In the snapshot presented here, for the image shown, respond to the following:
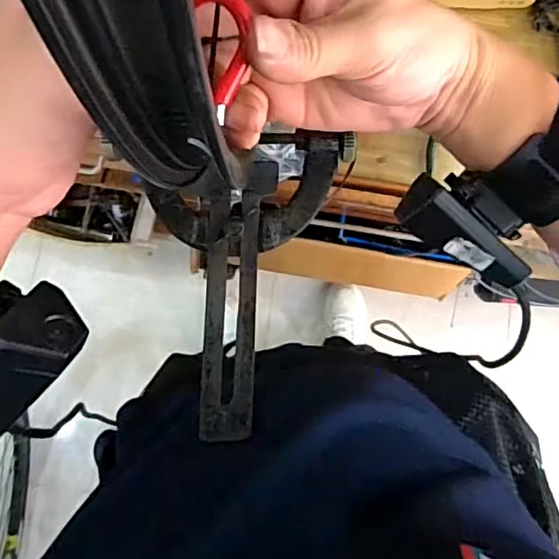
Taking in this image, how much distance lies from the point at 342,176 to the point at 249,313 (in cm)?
36.6

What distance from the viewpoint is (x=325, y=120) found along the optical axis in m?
0.24

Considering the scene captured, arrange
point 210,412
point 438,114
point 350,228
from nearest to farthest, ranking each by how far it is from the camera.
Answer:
1. point 438,114
2. point 210,412
3. point 350,228

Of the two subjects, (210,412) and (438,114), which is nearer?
(438,114)

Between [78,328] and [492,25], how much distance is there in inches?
26.81

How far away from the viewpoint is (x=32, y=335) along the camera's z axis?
21.8 centimetres

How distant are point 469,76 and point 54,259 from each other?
1.48 meters

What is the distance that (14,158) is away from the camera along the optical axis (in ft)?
0.53

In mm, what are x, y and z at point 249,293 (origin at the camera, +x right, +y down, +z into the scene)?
(-17, 4, 327)

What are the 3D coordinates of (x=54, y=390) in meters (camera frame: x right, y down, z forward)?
(-0.557, 0.250, 1.512)

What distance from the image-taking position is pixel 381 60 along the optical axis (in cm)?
19.9

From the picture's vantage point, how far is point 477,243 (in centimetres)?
28.5

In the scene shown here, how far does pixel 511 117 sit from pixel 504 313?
51.74 inches

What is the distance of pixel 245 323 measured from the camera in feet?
1.07

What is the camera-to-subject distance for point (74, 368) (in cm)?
154.3

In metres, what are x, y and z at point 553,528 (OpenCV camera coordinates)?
(0.200, 0.172, 0.453)

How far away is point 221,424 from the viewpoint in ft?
1.08

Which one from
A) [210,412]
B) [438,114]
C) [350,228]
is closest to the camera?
[438,114]

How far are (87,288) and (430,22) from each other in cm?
145.2

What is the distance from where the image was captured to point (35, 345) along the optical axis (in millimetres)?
217

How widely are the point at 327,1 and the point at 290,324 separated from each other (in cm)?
128.9
